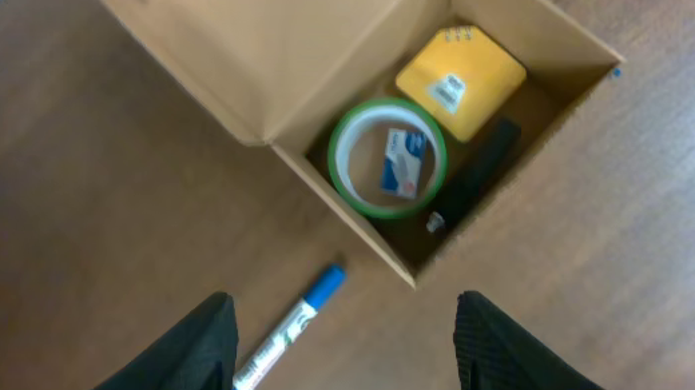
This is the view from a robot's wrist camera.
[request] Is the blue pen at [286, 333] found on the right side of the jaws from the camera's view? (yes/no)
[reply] No
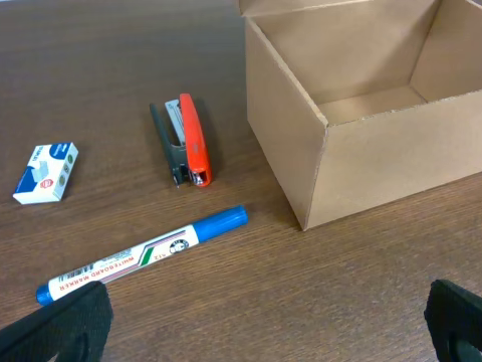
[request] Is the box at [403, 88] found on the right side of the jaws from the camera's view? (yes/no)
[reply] Yes
